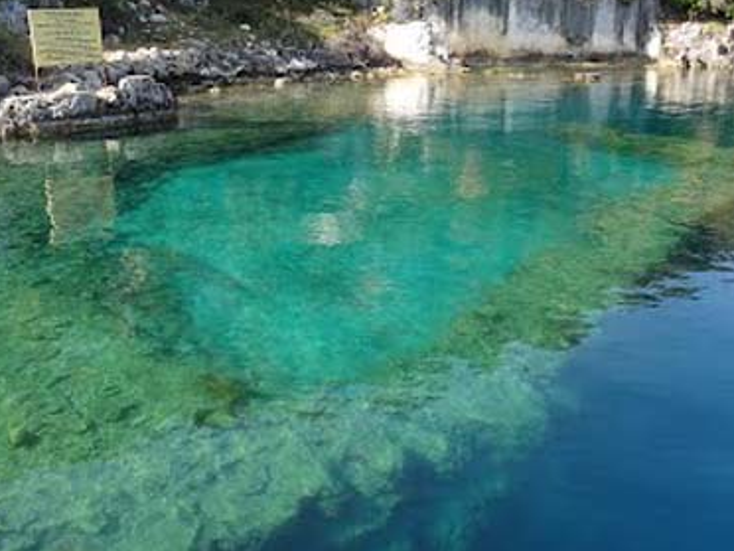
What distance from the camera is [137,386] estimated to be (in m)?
10.5

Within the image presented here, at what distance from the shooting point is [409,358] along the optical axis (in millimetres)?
11387

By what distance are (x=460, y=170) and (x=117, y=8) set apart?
2616cm

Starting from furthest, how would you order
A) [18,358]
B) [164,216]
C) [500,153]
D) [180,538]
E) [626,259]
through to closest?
[500,153]
[164,216]
[626,259]
[18,358]
[180,538]

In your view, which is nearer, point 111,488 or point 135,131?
point 111,488

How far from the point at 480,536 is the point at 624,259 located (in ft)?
29.3

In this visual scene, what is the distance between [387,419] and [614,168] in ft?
51.9

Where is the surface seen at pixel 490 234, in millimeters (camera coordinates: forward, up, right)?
(17026, 832, 2468)

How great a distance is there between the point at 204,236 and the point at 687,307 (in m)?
9.14

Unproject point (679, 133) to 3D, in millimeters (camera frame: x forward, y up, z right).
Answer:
(29380, 4951, 10899)

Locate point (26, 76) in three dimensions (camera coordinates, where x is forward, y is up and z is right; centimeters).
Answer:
(3052, 708, -1206)

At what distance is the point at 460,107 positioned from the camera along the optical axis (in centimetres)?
3561

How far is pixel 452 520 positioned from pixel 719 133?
2553cm

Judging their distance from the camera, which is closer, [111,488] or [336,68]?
[111,488]

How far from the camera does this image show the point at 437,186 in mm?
21282

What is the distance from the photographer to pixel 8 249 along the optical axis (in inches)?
623

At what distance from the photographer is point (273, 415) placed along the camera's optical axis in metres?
9.80

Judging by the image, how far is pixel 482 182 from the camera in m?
21.7

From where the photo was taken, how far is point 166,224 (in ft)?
58.4

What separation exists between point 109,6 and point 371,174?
2536 cm

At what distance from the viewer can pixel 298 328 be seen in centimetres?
1241

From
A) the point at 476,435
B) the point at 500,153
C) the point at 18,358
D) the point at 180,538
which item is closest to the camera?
the point at 180,538

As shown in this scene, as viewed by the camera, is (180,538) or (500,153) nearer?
(180,538)
